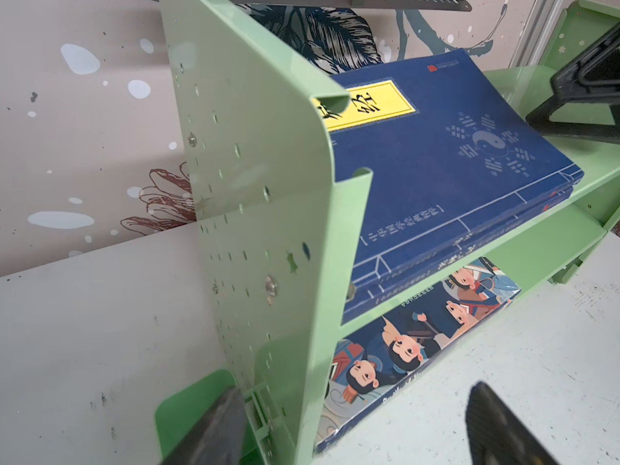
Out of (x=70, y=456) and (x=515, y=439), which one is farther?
(x=70, y=456)

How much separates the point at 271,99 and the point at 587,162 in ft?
0.894

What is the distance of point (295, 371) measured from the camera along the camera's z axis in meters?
0.154

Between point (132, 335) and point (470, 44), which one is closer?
point (132, 335)

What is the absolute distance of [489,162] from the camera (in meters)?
0.182

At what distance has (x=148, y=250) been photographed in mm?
526

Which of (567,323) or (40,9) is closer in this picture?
(40,9)

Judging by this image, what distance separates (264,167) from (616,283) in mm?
687

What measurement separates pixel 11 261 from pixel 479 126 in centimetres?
59.0

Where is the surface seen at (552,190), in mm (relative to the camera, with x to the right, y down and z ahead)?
(145, -23, 178)

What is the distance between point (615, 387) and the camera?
0.397 metres

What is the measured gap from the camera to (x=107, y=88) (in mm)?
425

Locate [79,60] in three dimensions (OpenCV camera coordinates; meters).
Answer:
(-0.255, -0.182, 0.397)

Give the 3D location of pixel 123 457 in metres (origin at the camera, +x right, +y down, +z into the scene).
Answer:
(-0.170, 0.195, 0.351)

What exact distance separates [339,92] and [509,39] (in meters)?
0.837

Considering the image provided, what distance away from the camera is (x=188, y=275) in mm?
496

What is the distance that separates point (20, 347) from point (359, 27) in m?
0.599

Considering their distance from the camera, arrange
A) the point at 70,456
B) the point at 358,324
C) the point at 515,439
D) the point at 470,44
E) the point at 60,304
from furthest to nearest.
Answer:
1. the point at 470,44
2. the point at 60,304
3. the point at 70,456
4. the point at 358,324
5. the point at 515,439

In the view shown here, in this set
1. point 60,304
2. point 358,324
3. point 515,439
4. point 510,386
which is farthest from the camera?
point 60,304

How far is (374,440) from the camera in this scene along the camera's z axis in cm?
35.8

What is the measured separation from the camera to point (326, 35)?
506 millimetres

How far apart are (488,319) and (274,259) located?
0.242m

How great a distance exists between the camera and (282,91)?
9.0cm
